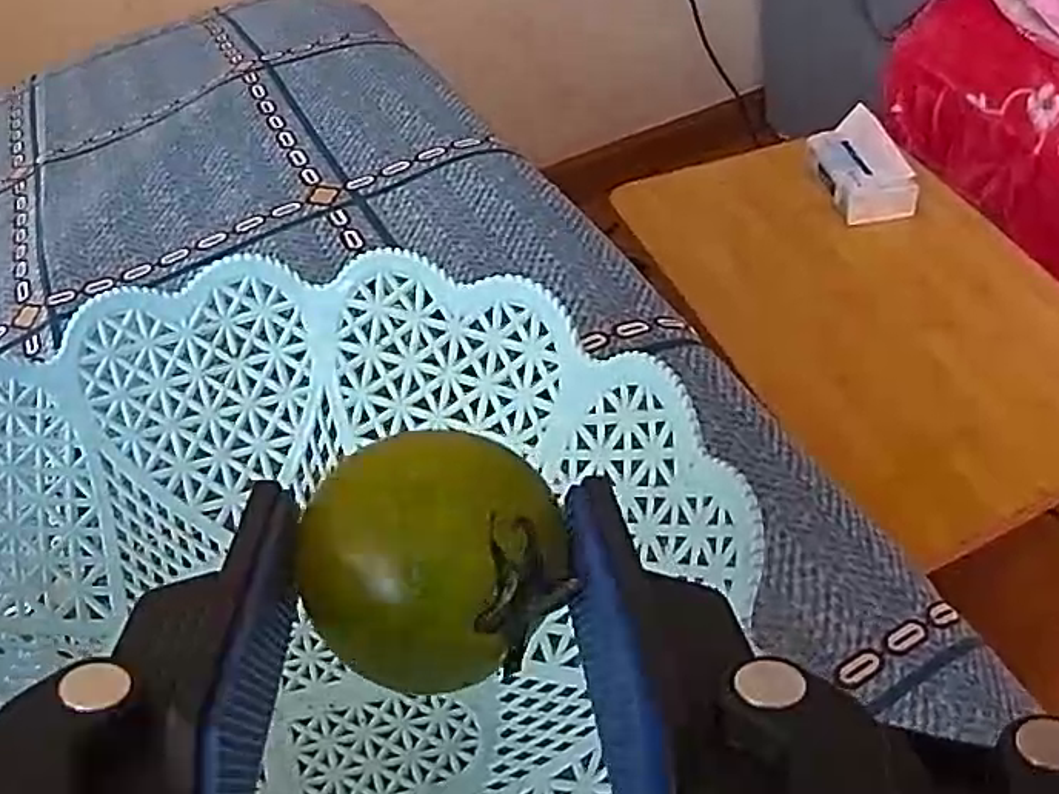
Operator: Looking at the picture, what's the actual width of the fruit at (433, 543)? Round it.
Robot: Approximately 3 centimeters.
